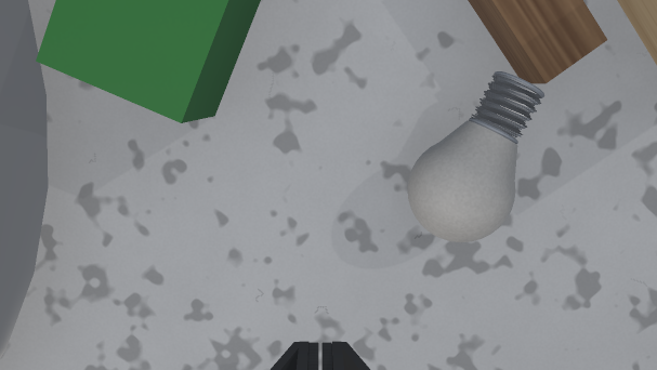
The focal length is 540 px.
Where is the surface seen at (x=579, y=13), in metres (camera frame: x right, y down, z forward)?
(0.060, -0.041, 0.129)

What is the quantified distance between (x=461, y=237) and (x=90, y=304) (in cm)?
10.8

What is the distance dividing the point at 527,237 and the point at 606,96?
0.044 metres

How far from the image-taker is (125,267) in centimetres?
15.6

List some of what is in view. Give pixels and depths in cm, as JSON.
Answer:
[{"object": "bulb", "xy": [474, 166], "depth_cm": 12.6}, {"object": "block", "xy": [538, 29], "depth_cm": 12.9}]

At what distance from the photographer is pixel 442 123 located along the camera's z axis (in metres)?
0.149

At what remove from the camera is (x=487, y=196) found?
126 millimetres

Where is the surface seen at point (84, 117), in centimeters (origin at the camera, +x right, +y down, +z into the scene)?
(-6.7, -1.9, 14.9)

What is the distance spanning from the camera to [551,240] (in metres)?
0.155

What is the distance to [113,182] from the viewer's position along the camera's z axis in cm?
15.2

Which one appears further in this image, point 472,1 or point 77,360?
point 77,360

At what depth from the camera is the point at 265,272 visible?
0.513 feet

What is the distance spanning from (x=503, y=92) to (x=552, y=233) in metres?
0.048

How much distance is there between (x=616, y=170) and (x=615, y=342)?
0.052m

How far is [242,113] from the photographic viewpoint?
5.85 inches

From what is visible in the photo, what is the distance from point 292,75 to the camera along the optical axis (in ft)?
0.482
